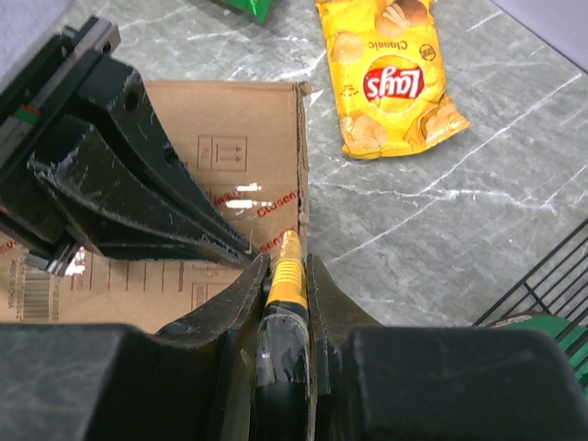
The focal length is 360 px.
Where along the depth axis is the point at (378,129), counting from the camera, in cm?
Roughly 47.3 centimetres from the viewpoint.
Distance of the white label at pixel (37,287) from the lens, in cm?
The camera is 20.7 centimetres from the white label at pixel (37,287).
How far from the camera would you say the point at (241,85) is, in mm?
225 millimetres, roughly.
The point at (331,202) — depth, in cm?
48.7 centimetres or so.
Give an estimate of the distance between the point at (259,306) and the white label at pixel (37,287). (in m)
It comes to 0.178 metres.
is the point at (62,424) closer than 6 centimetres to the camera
yes
